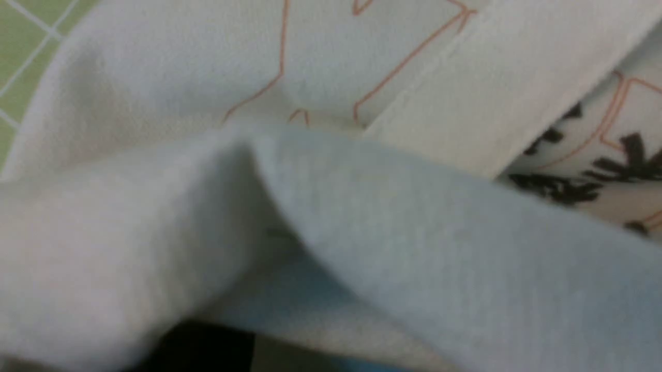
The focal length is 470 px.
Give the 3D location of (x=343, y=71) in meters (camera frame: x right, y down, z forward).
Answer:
(0.003, -0.038, 0.147)

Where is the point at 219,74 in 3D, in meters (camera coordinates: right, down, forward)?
(-0.036, -0.038, 0.150)

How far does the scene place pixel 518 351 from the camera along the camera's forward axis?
0.072m

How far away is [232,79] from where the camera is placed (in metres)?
0.150

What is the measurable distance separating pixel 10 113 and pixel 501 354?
201 millimetres

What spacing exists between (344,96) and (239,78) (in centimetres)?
3.4

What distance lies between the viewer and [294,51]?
0.148 m

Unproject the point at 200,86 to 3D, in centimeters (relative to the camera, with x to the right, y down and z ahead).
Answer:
(-4.3, -3.4, 15.1)

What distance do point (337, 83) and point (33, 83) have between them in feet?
0.422

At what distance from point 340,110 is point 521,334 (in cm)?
9.4

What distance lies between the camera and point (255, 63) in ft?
0.489

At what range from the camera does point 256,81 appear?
150 millimetres

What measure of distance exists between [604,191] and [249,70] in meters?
0.114

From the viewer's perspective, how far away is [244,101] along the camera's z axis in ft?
0.497

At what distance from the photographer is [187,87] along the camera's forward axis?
0.495 ft

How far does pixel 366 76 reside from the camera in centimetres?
14.6

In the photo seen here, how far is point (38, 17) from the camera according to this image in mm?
194

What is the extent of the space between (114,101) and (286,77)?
2.22 inches
